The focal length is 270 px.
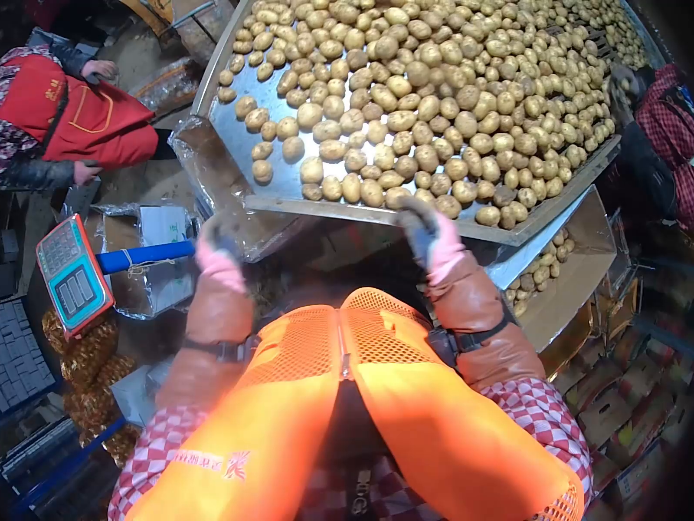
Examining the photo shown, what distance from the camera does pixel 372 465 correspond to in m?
0.134

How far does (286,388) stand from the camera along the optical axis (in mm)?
232

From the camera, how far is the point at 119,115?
1.990 feet

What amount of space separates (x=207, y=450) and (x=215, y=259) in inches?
11.69

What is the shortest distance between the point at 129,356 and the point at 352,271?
1868 millimetres

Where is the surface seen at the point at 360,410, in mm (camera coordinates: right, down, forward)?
(13, 117, 185)

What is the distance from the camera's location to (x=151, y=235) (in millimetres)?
749

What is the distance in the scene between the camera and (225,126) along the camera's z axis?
0.509 m

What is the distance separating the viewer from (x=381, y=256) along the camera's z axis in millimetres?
1301

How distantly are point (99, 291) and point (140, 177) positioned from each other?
1.284 m

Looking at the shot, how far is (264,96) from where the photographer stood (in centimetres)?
49.2

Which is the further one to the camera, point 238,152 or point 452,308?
point 238,152

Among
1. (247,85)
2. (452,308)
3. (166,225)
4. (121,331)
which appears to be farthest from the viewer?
(121,331)

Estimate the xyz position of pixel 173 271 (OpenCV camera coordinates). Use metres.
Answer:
(-0.679, 0.050, 0.891)

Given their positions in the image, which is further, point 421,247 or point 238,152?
point 238,152

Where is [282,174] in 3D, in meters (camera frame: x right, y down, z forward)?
(-0.132, -0.178, 0.521)

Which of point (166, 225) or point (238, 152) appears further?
point (166, 225)

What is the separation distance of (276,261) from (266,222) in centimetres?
45.6

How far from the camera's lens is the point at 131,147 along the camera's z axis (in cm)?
73.1

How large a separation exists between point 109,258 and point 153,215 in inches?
13.49

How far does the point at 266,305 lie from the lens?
1319 millimetres

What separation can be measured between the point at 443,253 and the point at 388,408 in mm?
241

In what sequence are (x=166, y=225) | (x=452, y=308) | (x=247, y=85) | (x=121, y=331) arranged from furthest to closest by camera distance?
(x=121, y=331)
(x=166, y=225)
(x=247, y=85)
(x=452, y=308)
